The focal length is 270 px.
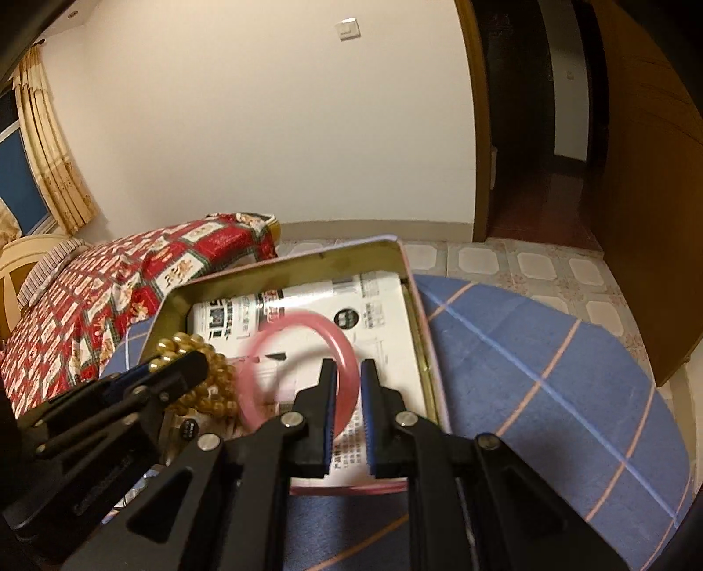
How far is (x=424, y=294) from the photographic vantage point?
0.200 metres

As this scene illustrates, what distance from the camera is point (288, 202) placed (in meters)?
1.363

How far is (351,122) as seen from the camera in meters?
0.966

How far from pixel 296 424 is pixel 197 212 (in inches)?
75.19

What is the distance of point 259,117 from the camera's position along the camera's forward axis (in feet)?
3.370

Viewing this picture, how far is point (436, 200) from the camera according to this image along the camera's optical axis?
112.9cm

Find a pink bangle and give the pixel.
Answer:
(303,319)

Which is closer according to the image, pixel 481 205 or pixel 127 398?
pixel 127 398

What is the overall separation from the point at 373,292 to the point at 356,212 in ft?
3.887

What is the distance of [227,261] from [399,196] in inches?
39.10

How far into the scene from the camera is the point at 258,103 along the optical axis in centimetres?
97.4

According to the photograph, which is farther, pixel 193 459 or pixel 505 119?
pixel 505 119

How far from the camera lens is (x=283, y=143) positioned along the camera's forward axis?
111.0 cm

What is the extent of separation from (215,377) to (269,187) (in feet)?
4.501

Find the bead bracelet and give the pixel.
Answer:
[211,380]

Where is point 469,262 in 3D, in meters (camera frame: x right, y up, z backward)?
(0.570, 0.173, -1.121)

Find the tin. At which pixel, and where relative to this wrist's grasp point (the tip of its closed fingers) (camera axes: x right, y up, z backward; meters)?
(418, 308), offset (0.038, 0.032, -0.009)

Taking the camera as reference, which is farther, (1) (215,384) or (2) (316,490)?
(1) (215,384)

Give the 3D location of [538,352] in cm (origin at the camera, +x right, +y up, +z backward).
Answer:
(12.7, -3.4, -13.9)

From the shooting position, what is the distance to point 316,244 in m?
1.454
